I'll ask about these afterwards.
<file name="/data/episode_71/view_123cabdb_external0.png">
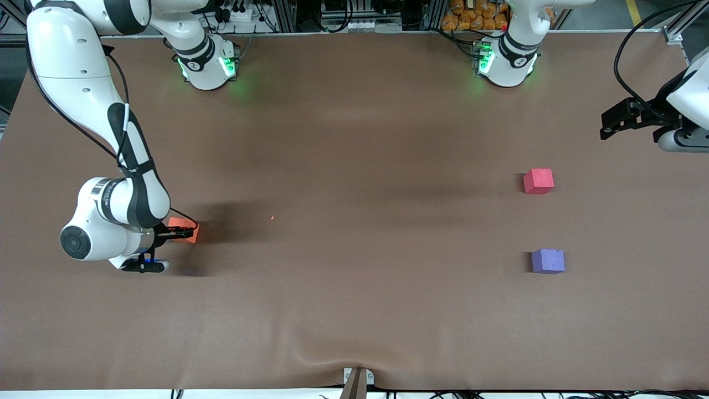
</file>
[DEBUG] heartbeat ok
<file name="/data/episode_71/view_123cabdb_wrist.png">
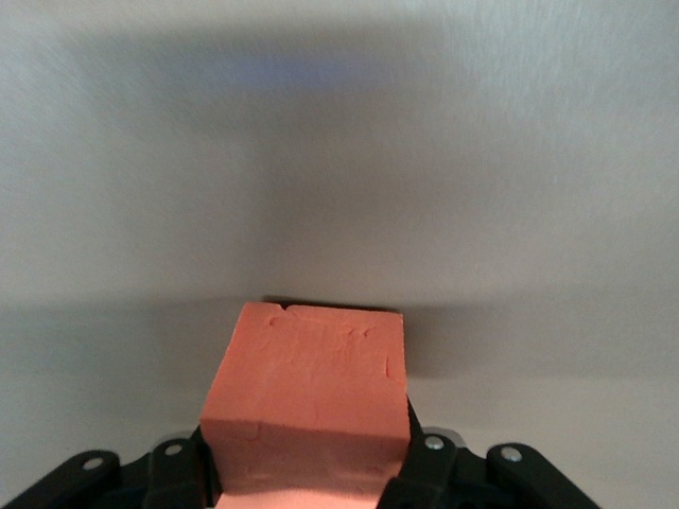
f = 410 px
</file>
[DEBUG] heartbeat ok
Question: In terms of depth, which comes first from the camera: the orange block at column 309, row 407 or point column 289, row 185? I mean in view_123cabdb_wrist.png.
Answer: the orange block at column 309, row 407

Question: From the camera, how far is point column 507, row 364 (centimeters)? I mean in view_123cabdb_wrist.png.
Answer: 16.1 centimeters

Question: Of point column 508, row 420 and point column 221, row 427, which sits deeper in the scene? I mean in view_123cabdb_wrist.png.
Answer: point column 508, row 420

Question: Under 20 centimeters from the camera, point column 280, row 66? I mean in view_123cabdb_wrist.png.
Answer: yes

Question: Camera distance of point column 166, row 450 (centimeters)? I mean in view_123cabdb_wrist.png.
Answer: 11.3 centimeters

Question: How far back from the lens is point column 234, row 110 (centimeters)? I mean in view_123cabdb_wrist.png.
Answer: 13.1 centimeters

